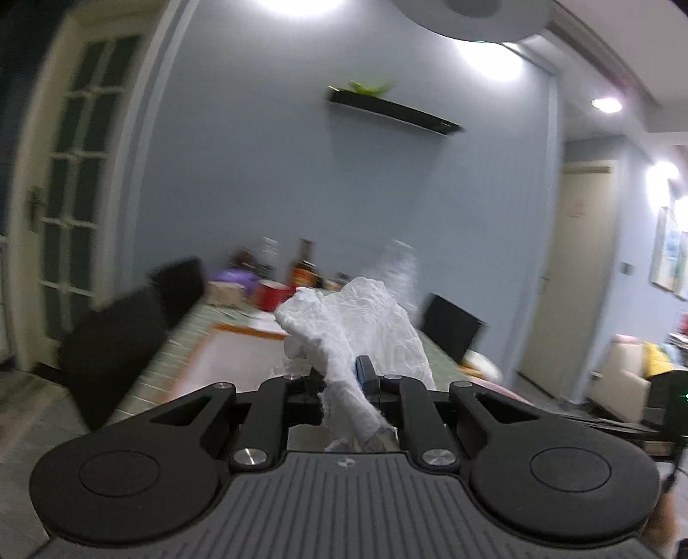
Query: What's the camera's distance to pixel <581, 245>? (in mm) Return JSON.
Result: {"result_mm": 2286}
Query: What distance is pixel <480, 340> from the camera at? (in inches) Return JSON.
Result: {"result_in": 64.1}
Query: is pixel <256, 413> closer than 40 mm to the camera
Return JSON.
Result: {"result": false}
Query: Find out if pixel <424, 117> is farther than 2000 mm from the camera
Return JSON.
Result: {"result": false}
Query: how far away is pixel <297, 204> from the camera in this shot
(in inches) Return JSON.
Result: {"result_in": 50.9}
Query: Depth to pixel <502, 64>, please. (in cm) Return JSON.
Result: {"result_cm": 130.3}
